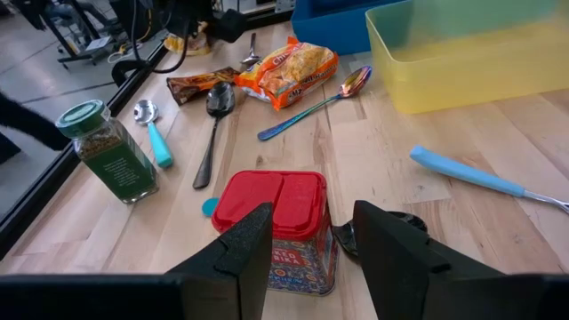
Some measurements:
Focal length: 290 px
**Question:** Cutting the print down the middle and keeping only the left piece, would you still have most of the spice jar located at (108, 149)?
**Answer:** Yes.

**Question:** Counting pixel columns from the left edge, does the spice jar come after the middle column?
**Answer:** No.

